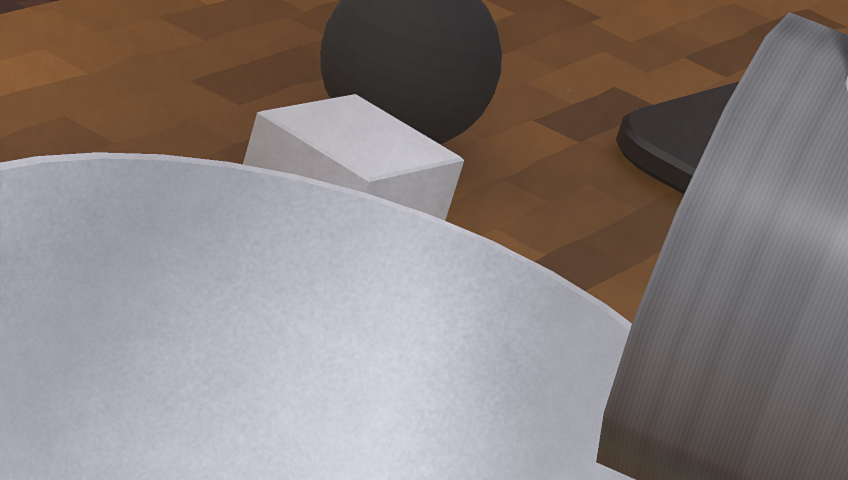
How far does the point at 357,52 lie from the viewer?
0.736m

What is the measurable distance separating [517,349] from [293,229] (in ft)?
0.196

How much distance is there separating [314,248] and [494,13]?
355 millimetres

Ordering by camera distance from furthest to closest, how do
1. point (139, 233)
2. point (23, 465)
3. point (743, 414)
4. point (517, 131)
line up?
point (517, 131) > point (139, 233) > point (23, 465) > point (743, 414)

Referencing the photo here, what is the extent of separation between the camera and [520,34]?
898mm

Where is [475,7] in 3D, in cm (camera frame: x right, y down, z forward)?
(1.6, -7.1, 74.5)

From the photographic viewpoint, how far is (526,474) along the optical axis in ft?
1.804

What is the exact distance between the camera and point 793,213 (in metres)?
0.265

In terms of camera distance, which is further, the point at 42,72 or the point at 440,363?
the point at 42,72

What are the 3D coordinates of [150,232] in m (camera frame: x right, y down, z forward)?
(-0.063, -0.002, 0.559)

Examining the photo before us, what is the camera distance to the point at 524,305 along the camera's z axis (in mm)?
562

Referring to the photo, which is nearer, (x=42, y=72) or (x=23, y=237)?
(x=23, y=237)

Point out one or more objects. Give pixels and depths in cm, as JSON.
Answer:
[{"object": "ball", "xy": [415, 60], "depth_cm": 73.1}]

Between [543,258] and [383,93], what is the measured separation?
7.0 cm

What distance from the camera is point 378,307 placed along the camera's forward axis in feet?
1.875

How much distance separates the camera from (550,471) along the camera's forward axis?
547 mm

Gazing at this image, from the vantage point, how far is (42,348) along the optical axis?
0.541 metres

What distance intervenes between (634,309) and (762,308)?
1.455 feet
